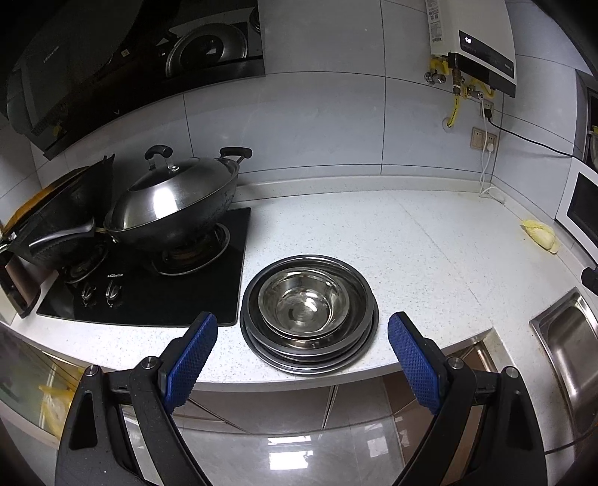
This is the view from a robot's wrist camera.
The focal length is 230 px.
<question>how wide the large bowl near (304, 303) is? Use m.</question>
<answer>About 0.132 m.</answer>
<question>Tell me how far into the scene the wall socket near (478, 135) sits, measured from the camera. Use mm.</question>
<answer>Looks like 621 mm.</answer>
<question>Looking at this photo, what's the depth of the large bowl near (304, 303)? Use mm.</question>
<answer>365 mm.</answer>
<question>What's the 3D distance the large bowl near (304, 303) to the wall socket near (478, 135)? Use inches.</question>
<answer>Around 36.2 in.</answer>
